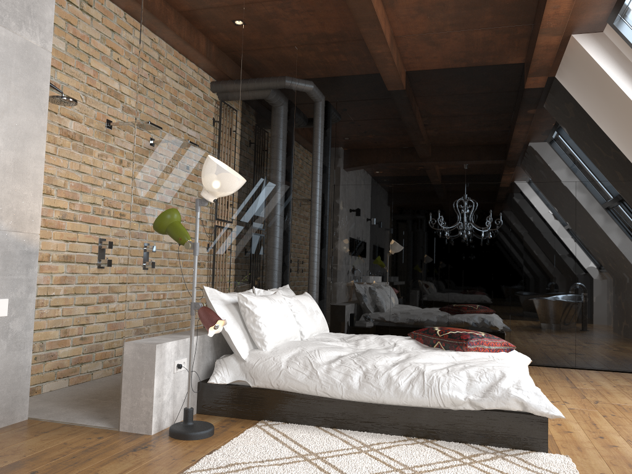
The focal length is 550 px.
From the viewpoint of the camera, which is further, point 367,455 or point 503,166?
point 503,166

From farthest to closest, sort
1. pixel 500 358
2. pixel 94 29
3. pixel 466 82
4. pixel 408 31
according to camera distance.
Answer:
pixel 466 82 > pixel 408 31 > pixel 94 29 > pixel 500 358

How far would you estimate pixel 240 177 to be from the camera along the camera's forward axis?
3.26 metres

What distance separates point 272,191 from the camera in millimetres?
5320

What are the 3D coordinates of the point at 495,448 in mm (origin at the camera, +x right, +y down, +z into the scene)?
(971, 1140, 2953)

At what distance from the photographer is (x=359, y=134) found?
6653 millimetres

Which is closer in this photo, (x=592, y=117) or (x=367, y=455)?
(x=367, y=455)

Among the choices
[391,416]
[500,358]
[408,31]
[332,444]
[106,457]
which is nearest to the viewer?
[106,457]

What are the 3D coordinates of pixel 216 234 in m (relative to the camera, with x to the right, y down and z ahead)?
(-0.76, -0.02, 4.20)

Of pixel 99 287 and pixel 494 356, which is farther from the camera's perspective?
pixel 99 287

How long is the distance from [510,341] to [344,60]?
3.66 metres

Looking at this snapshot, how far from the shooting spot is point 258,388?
339cm

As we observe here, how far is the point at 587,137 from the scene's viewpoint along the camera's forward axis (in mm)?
5931

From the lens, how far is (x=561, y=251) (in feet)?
19.4

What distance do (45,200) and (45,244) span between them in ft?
1.03

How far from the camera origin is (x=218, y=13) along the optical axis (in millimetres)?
4171

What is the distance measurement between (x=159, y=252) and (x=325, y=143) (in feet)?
12.2

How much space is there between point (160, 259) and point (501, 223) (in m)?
4.07

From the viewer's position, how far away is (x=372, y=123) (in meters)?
6.62

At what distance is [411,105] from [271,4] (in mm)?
2219

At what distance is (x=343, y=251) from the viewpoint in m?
6.60

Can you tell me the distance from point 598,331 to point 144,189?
192 inches

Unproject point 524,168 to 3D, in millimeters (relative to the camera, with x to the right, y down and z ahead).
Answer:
(2324, -766, 6089)
